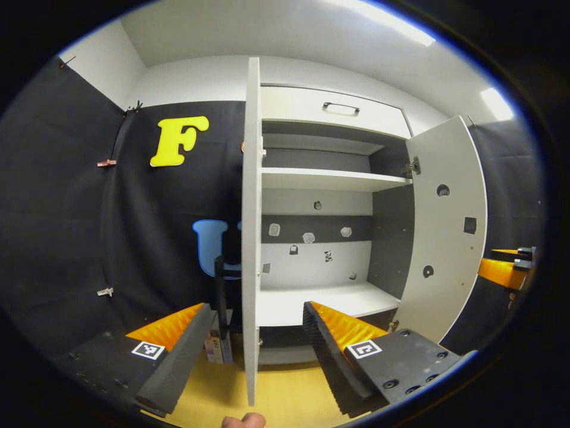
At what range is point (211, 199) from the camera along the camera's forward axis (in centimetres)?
76.8

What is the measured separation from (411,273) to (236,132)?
37.58 inches

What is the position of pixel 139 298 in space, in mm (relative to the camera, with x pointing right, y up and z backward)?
(-688, -472, -634)

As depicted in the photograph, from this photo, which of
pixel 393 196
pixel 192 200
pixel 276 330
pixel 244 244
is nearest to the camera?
pixel 244 244

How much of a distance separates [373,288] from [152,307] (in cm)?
102.0

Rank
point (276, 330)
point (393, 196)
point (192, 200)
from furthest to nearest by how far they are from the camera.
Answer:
1. point (192, 200)
2. point (393, 196)
3. point (276, 330)

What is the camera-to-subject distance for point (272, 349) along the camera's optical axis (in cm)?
42.0

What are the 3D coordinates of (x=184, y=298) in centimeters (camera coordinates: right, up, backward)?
(-45.8, -45.8, -71.9)

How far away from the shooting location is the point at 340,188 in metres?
0.662

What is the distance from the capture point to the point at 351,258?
760mm

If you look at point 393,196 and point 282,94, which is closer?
point 282,94

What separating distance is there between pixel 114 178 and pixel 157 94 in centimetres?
68.7

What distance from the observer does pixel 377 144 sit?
565 millimetres

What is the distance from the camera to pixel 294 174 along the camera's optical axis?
433 mm

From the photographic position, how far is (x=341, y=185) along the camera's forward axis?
24.28 inches

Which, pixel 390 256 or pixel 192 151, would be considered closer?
pixel 390 256

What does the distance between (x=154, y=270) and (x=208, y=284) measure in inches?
10.62

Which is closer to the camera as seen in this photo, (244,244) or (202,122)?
(244,244)

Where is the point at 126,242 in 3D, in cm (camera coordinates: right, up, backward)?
(-71.7, -15.1, -63.9)

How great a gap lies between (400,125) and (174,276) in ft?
3.689

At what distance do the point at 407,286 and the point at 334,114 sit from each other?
61.3 centimetres

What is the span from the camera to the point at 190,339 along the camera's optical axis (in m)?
0.079

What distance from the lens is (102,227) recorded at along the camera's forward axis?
0.554m
